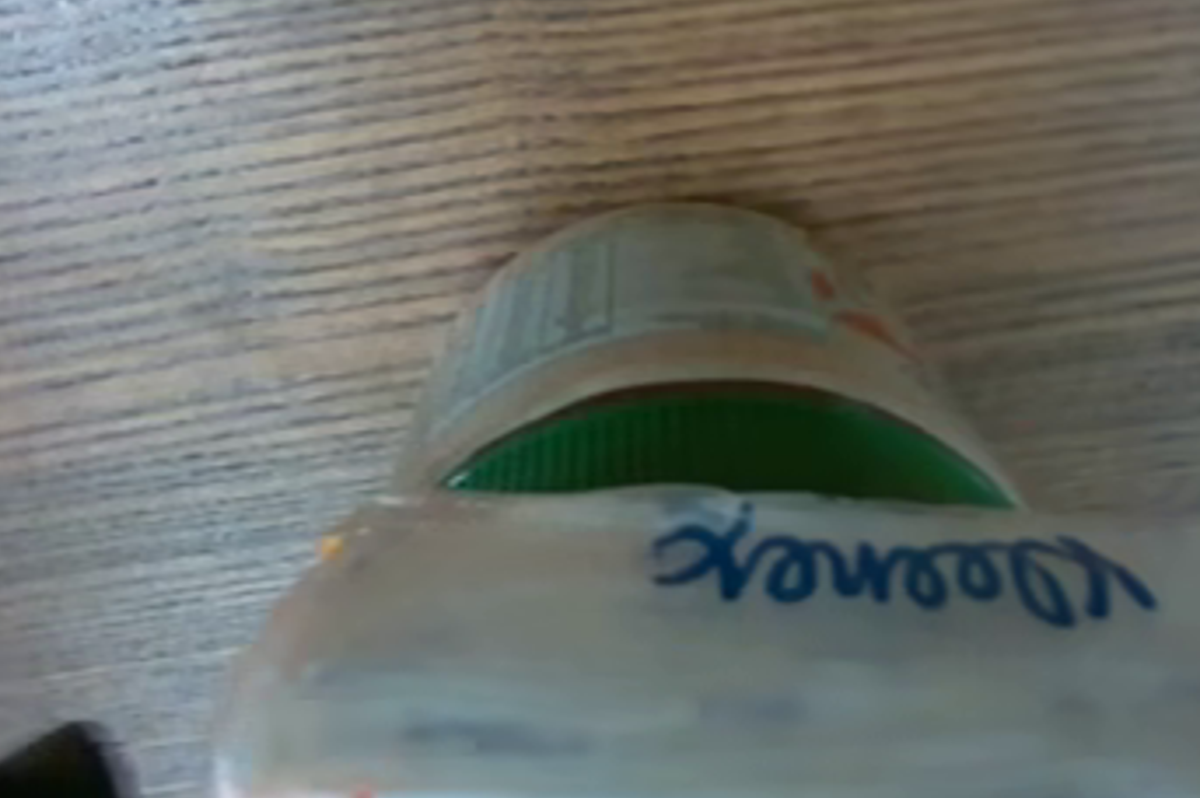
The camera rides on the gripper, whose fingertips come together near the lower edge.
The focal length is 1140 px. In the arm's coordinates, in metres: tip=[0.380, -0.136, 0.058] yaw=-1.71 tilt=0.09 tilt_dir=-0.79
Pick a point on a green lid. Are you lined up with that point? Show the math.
Green lid: pixel (750, 435)
Spot straight below the gripper: (669, 430)
Offset right in the picture ≈ 0.004 m
Offset up in the picture ≈ 0.031 m
Picture right, in the arm's axes = (cos(yaw), sin(yaw)) = (cos(-1.71), sin(-1.71)) = (-0.139, -0.990)
Picture up, in the arm's axes = (-sin(yaw), cos(yaw)) = (0.990, -0.139)
Move = offset right * picture right + offset up * picture up = 0.004 * (-0.139, -0.990) + 0.031 * (0.990, -0.139) = (0.030, -0.008) m
Target = tip + move = (0.380, -0.136) + (0.030, -0.008) = (0.410, -0.144) m
Length of the move = sqrt(0.030^2 + (-0.008)^2) = 0.031 m
Lined up (within 0.02 m)? 0.031 >= 0.02, so no
